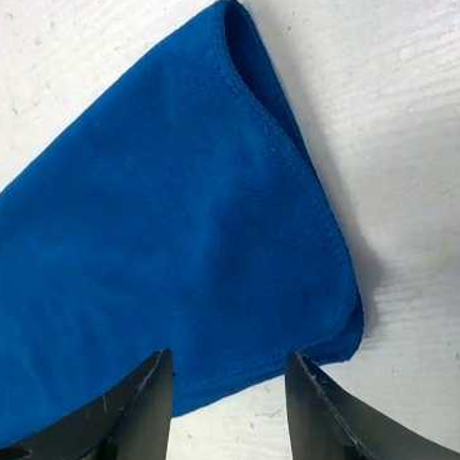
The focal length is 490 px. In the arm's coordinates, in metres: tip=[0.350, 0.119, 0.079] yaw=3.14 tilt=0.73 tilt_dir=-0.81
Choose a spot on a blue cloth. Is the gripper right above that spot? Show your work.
Blue cloth: at (170, 224)
Spot straight below the gripper: (313, 298)
Offset right in the image: about -0.070 m
Offset up in the image: about 0.023 m
Image right, in the arm's axes = (cos(yaw), sin(yaw)) = (cos(3.14), sin(3.14)) = (-1.000, 0.002)
Image up, in the arm's axes = (-sin(yaw), cos(yaw)) = (-0.002, -1.000)
Move = offset right * image right + offset up * image up = -0.070 * (-1.000, 0.002) + 0.023 * (-0.002, -1.000) = (0.070, -0.023) m
Goal = tip + move = (0.350, 0.119) + (0.070, -0.023) = (0.420, 0.096) m
Distance to move = sqrt(0.070^2 + (-0.023)^2) = 0.074 m
Lined up (within 0.02 m)? 0.074 >= 0.02, so no
